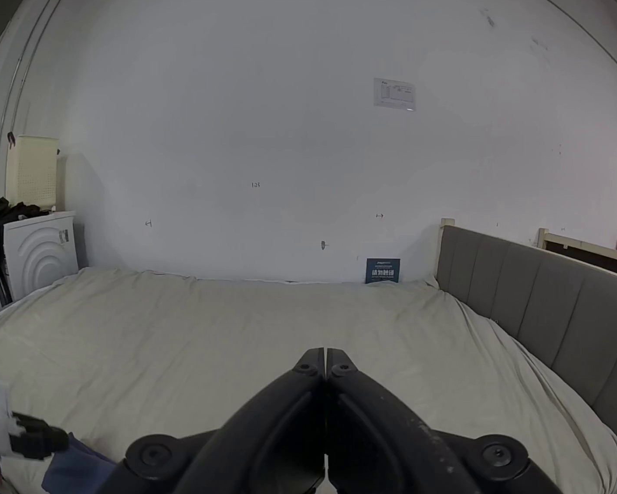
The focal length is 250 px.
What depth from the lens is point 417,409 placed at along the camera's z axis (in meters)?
0.394

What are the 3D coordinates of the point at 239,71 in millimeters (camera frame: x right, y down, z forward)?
(-375, -893, 1038)

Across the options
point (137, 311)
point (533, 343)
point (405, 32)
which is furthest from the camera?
point (405, 32)

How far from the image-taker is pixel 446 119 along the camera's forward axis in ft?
3.432

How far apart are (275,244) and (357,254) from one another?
1.338ft

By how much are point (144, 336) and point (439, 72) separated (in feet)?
5.687

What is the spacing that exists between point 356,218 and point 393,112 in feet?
1.877

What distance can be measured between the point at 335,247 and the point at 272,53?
3.486 ft

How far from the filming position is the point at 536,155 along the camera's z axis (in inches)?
40.72

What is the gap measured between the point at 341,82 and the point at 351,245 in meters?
0.824

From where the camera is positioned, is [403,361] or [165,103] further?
[165,103]

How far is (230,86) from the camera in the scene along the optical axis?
1.058m

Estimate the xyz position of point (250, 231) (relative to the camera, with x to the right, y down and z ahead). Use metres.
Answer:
(-0.285, -0.074, 1.198)

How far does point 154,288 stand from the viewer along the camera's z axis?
37.75 inches

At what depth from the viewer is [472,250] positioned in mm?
807

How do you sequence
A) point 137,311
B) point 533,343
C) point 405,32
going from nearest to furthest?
point 533,343, point 137,311, point 405,32

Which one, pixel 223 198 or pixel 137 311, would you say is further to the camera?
pixel 223 198

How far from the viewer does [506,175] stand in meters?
1.080

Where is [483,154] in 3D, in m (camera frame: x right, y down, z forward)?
(0.956, -0.513, 1.068)

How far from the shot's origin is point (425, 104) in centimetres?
103.8

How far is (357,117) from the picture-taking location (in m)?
1.072

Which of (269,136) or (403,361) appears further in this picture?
(269,136)

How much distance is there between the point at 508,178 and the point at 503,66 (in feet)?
2.498
